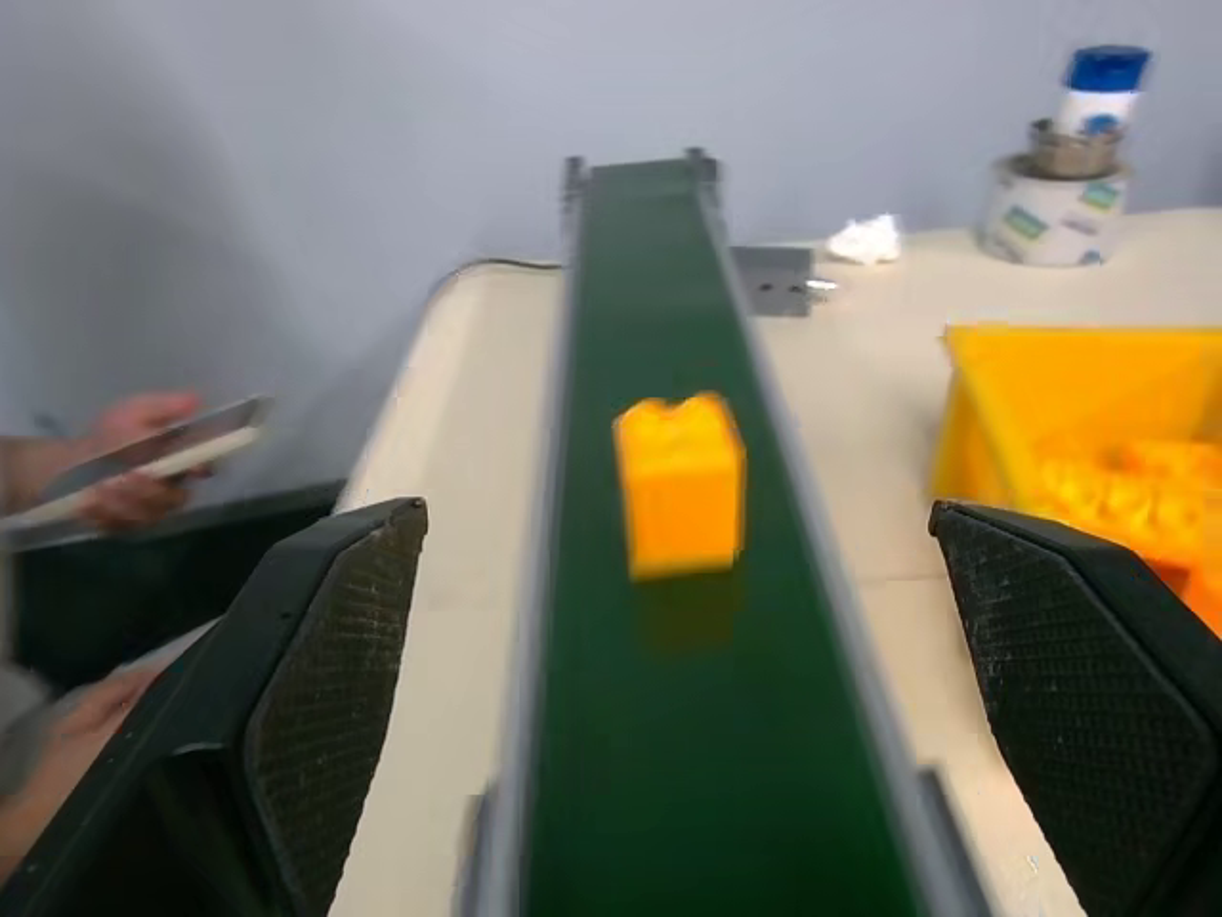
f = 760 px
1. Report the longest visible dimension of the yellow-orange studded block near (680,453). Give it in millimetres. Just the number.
45
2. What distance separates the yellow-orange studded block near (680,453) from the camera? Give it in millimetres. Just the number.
195
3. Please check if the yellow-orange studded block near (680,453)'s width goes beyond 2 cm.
yes
